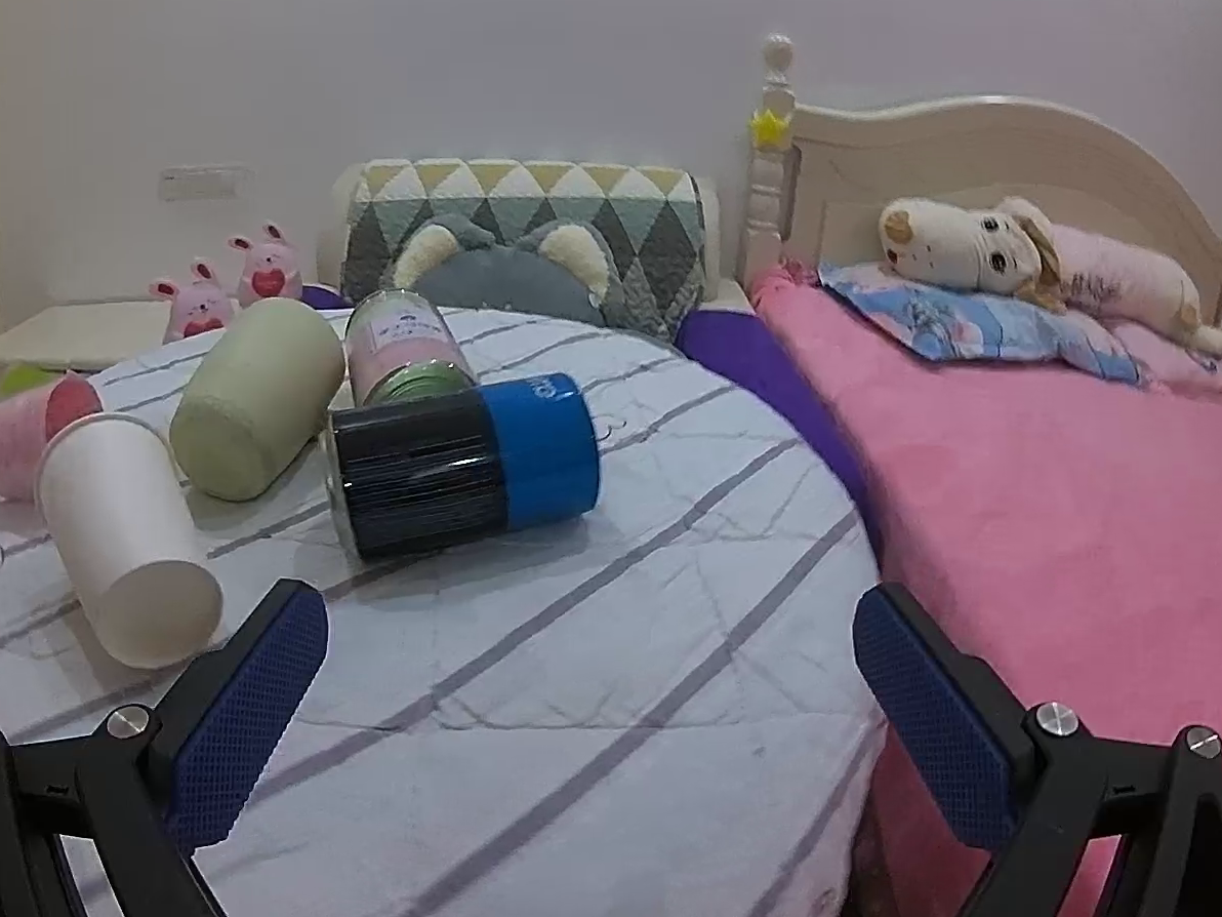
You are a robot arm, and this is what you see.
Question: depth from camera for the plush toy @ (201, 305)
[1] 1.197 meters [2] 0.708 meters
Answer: 2

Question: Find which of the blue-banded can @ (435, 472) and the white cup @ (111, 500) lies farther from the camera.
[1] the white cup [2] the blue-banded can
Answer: 2

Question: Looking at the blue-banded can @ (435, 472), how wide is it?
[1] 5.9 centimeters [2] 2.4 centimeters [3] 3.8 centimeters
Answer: 1

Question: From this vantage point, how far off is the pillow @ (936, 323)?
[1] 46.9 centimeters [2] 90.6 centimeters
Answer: 2

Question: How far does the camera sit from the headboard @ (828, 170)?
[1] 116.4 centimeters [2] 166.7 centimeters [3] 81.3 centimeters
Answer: 1

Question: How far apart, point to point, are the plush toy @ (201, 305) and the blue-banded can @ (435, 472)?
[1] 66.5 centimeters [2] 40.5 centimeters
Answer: 1

